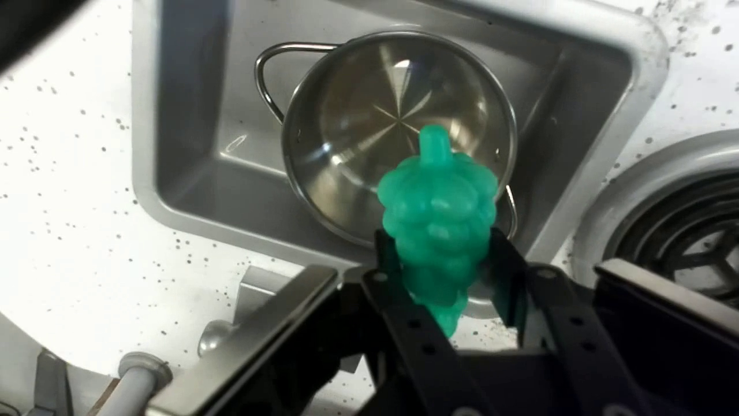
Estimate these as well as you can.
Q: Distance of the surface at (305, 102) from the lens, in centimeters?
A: 23.3 cm
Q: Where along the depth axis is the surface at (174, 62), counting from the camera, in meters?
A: 0.234 m
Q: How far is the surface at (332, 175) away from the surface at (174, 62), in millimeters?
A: 107 mm
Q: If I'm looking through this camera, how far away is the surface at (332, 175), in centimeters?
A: 25.8 cm
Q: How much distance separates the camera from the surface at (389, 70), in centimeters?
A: 23.1 cm
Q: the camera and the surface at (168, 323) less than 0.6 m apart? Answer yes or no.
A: Yes
